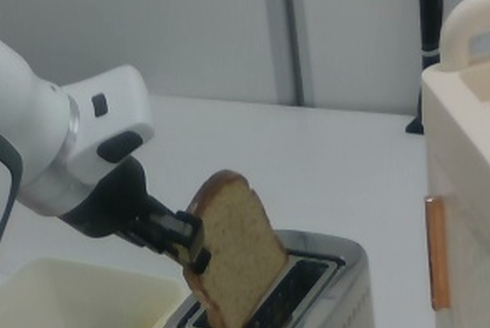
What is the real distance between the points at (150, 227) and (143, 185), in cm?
3.4
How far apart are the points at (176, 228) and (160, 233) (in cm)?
2.4
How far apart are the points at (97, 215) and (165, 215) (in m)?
0.061
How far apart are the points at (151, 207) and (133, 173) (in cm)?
3.3
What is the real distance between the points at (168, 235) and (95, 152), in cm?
14.7
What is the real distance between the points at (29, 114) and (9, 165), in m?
0.044
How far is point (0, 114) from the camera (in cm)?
67.5
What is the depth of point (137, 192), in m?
0.787
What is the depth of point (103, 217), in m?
0.780
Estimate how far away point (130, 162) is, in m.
0.787
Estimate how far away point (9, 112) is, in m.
0.679
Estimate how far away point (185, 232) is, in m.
0.800
